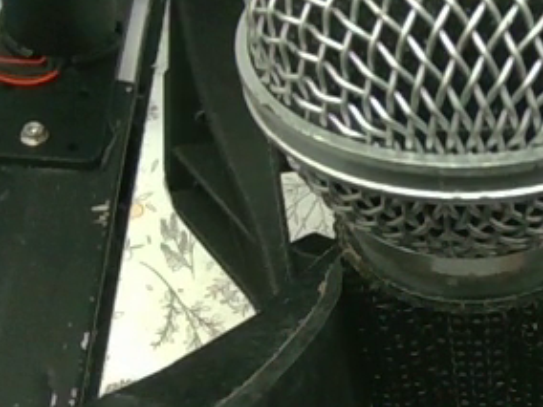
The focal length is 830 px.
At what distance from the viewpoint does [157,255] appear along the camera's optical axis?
1.594 feet

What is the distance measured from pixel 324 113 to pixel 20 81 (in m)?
0.47

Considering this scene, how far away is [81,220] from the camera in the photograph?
491 millimetres

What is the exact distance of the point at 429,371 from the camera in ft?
0.28

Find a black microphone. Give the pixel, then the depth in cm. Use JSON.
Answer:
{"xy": [471, 10], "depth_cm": 7.5}

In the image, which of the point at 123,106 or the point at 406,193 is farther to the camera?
the point at 123,106

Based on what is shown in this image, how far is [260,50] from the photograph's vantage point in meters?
0.09

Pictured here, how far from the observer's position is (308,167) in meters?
0.09

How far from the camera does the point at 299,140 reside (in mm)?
87

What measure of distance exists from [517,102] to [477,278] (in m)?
0.03

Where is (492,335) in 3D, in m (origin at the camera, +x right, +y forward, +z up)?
(0.026, 0.095, -0.016)

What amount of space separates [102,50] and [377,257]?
472mm

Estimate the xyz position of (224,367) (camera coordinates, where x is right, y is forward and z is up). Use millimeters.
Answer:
(-4, 89, -17)

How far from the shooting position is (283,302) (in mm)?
116

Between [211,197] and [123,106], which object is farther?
[123,106]

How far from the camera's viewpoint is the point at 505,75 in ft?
0.24

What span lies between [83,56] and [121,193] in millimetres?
91
